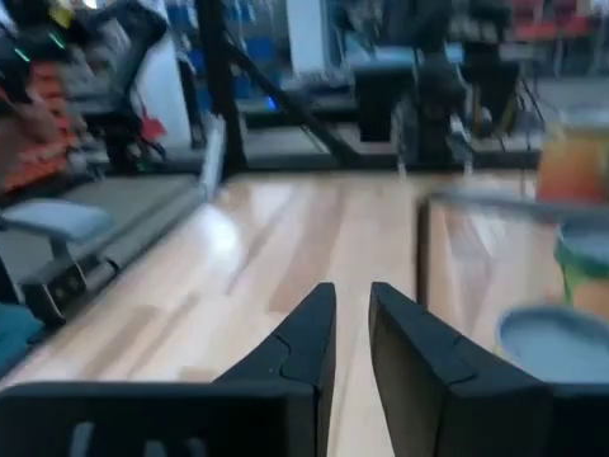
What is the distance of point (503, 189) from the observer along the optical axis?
58.6cm

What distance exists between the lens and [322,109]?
1.12m

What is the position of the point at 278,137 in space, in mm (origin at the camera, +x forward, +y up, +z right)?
(897, 198, -56)

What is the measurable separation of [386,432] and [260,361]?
0.22 metres

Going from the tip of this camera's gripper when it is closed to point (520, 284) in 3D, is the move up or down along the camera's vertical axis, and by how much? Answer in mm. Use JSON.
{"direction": "down", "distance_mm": 25}

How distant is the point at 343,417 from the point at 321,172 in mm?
528

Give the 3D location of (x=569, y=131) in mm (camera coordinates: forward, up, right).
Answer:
(345, 83, 227)

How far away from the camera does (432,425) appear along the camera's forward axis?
6.3 cm

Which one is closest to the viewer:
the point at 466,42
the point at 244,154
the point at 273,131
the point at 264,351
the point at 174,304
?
the point at 264,351

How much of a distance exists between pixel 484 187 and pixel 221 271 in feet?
1.33

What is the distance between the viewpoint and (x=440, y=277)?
15.53 inches

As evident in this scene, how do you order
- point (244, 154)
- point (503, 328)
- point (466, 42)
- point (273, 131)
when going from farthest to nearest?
point (273, 131) → point (244, 154) → point (466, 42) → point (503, 328)

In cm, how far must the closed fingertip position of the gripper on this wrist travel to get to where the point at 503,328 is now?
14.3

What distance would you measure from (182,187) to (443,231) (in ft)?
1.52

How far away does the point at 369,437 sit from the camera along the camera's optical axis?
9.67 inches

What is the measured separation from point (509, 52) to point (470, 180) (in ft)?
0.71

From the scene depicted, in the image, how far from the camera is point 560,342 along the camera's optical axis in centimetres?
20.6

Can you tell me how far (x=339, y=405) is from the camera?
0.27 meters

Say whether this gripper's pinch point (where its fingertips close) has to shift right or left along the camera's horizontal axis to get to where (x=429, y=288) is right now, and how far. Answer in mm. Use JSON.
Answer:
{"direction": "right", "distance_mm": 103}

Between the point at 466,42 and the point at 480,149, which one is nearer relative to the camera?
the point at 466,42

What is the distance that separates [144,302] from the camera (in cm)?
40.1

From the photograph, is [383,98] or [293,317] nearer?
[293,317]

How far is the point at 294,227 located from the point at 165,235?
0.17 m

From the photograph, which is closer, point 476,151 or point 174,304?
point 174,304

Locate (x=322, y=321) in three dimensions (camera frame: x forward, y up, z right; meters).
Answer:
(0.080, -0.018, 0.004)

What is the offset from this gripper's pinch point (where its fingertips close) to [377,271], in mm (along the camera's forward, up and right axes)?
(306, -24, 61)

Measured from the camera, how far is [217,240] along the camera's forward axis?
1.692ft
